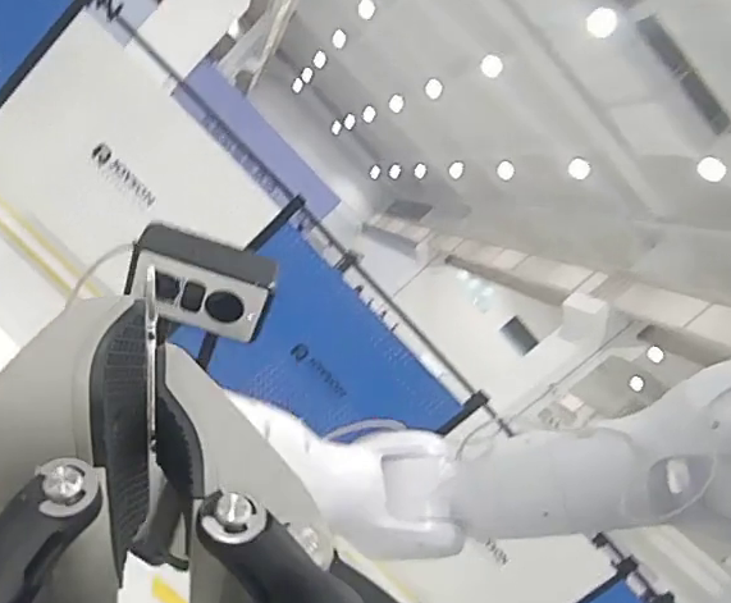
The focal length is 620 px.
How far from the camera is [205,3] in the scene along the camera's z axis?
592.6cm

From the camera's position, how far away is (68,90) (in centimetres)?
278.4

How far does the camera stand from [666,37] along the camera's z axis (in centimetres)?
577.6

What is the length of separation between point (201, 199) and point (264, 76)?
401.8cm

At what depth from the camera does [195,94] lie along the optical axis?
9.820 ft

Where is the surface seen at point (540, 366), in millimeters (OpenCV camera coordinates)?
(1562, 619, 6336)

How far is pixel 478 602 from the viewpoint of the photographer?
14.212 ft

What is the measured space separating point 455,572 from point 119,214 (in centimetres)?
317.5

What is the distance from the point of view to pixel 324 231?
131.25 inches

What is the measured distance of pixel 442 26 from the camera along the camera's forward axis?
6.531 meters

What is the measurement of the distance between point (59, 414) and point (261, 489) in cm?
3.5

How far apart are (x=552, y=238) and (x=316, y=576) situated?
24.903 feet

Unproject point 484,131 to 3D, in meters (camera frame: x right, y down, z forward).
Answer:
(1.178, -1.760, 7.213)

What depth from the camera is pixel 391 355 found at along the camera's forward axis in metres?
3.550

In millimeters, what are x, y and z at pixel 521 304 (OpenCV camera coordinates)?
(1453, 43, 6667)

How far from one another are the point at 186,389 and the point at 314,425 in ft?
11.651

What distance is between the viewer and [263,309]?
28.6cm
